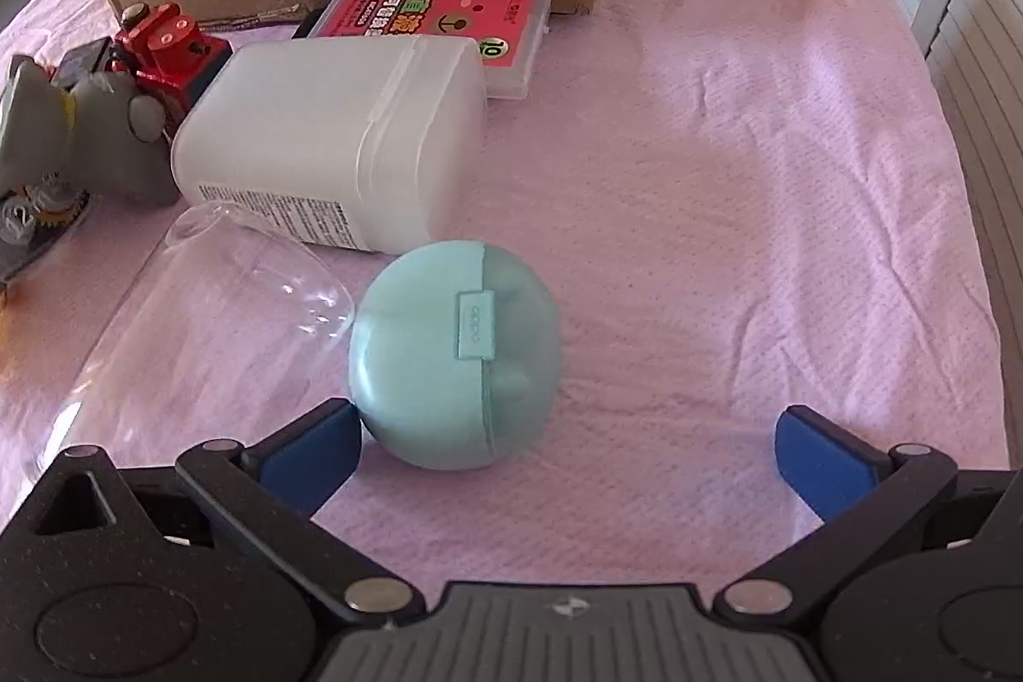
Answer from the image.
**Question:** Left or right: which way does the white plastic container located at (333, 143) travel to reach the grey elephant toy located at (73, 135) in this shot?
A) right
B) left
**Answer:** B

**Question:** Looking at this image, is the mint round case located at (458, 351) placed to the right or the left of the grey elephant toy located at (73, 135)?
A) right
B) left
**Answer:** A

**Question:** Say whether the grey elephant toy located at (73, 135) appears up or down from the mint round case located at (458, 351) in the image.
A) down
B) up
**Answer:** B

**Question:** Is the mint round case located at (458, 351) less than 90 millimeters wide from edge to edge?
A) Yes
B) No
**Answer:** A

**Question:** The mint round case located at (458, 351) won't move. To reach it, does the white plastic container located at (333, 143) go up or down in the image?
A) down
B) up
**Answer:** A

